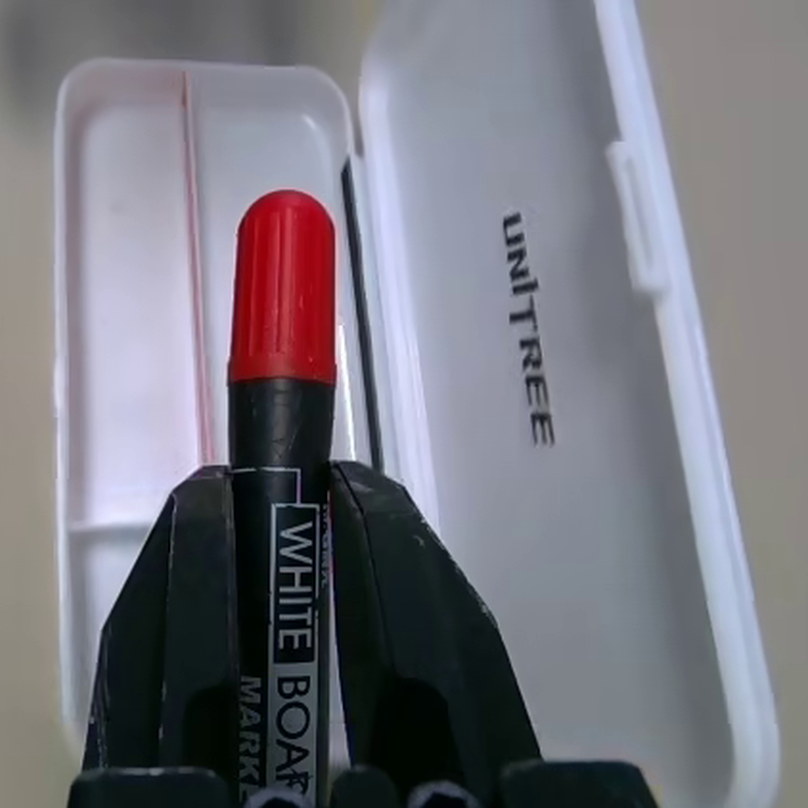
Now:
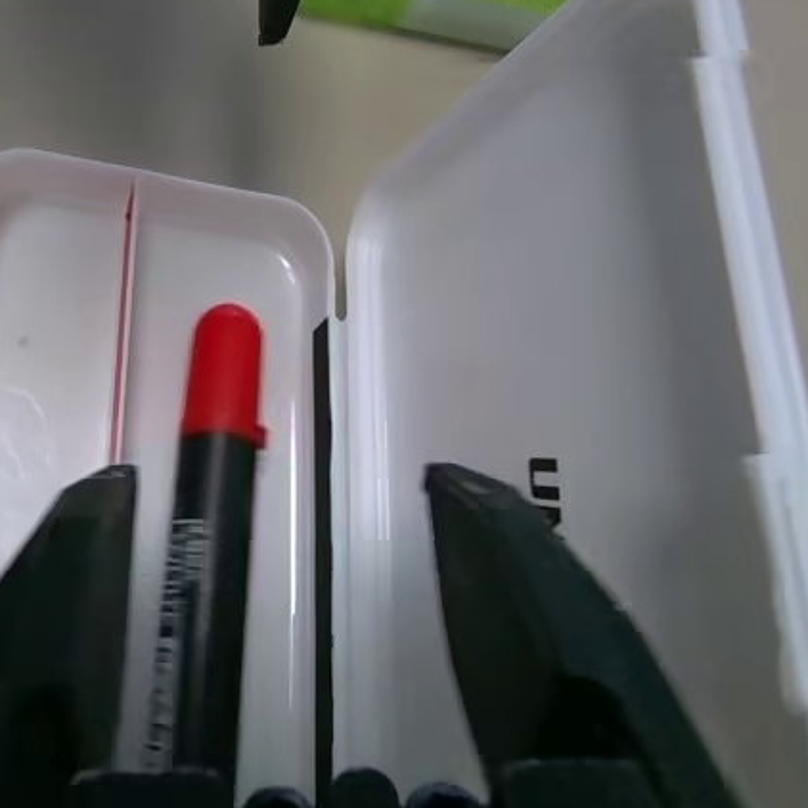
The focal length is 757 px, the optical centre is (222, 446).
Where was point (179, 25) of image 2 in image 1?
out of view
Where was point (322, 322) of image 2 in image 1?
[346, 160]
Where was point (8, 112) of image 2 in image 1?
[78, 35]
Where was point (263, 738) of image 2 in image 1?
hidden
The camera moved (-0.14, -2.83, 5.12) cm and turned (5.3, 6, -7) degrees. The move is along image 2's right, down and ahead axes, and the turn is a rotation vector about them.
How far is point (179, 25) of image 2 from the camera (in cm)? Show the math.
Same point in image 1: out of view, so can't triangulate
Depth by eye ≈ 20.2 cm
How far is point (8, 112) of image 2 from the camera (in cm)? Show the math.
Same point in image 1: (78, 35)
Lens distortion: small
Without the rotation = (78, 35) rotated by (-5.3, -6, 7) degrees = (49, 95)
Shift in x = 49 − 8 = 41 px
Pixels from centre = 49 − 222 = -173 px
Depth = (focal length × move right − pixels from centre × move ahead) / shift = (757 × (-0.14) − (-173) × 5.12) / 41 = (-105.98 − (-885.76)) / 41 = 779.78 / 41 = 19.0 cm
